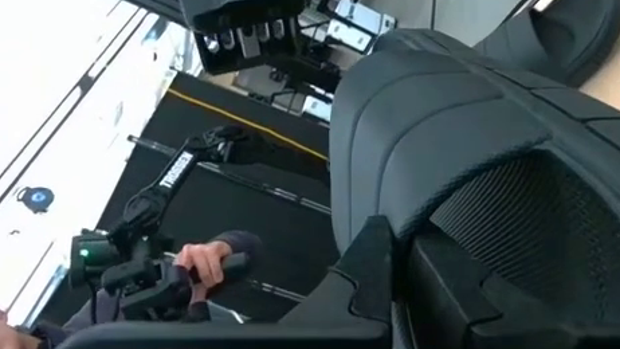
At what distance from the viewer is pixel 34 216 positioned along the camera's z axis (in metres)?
2.525

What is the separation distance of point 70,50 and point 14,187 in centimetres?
108.7

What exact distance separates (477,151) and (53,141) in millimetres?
3138

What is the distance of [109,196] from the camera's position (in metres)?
2.401

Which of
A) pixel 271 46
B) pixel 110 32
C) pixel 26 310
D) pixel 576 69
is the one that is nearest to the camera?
pixel 271 46

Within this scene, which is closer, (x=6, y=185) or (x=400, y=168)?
(x=400, y=168)

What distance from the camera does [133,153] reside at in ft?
8.054

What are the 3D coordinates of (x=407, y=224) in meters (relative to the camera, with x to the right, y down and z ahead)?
(0.020, 0.010, 0.089)

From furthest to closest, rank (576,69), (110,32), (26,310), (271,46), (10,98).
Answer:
(110,32), (10,98), (26,310), (576,69), (271,46)

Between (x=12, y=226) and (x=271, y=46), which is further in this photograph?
(x=12, y=226)

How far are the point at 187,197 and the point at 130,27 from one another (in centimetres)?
180.8

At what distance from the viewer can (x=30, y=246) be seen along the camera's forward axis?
243.0 centimetres

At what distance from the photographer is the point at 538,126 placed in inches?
3.60

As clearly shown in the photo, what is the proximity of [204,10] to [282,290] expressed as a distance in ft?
7.688

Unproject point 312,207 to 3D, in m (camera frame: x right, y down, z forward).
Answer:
(0.018, 0.194, 2.600)

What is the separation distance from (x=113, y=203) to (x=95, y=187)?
419 mm

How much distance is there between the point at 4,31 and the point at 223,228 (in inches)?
78.81

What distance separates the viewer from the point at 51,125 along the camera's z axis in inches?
111.49

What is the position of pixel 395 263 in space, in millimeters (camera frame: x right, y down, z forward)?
(17, 17, 83)

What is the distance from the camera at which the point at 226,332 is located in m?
0.036

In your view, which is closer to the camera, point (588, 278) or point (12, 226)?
point (588, 278)

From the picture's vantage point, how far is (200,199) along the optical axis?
247.7cm

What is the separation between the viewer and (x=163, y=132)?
251.4 centimetres
